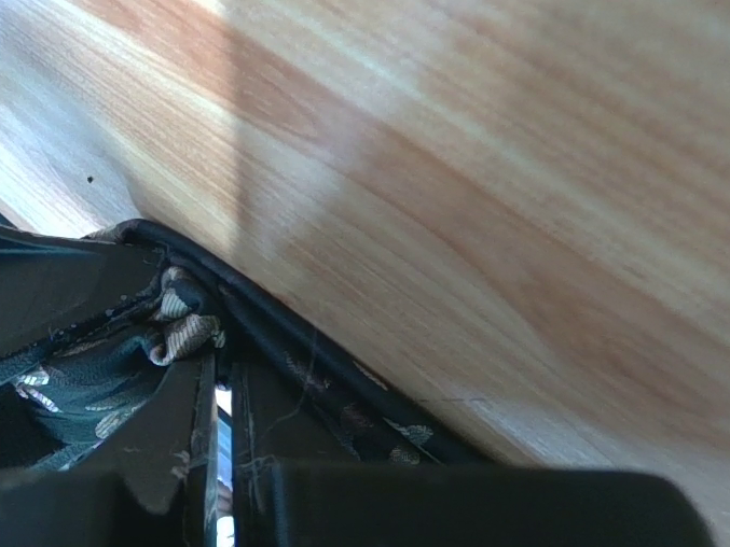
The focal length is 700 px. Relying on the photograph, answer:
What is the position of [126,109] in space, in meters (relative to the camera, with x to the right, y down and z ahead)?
(-0.036, -0.025, 0.102)

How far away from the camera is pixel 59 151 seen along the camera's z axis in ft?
0.496

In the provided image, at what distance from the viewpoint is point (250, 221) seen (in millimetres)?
104

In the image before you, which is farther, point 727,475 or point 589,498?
point 727,475

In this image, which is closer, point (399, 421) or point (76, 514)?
point (76, 514)

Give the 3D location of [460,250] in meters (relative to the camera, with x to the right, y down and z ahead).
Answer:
(0.009, -0.002, 0.071)

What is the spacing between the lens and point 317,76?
6.3 centimetres

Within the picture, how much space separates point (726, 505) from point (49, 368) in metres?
0.106

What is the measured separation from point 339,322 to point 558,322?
4.9cm

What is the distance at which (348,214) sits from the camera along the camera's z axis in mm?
81

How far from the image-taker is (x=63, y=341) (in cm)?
12.3

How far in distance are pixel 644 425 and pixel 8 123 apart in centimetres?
15.8

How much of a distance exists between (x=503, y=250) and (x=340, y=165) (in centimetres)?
1.9

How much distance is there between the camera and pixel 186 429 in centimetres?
8.9

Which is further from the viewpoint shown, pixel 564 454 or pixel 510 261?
pixel 564 454

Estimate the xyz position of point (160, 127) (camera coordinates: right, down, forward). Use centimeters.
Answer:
(-3.0, -2.2, 9.9)

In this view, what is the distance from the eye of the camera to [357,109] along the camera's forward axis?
6.3 centimetres

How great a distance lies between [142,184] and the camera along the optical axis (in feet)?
0.420

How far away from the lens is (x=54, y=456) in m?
0.140

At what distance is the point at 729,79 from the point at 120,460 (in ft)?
0.224

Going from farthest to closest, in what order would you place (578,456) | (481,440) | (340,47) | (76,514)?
(481,440) > (578,456) > (340,47) > (76,514)

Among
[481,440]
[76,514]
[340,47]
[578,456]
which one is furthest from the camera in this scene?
[481,440]

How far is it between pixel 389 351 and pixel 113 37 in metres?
0.060
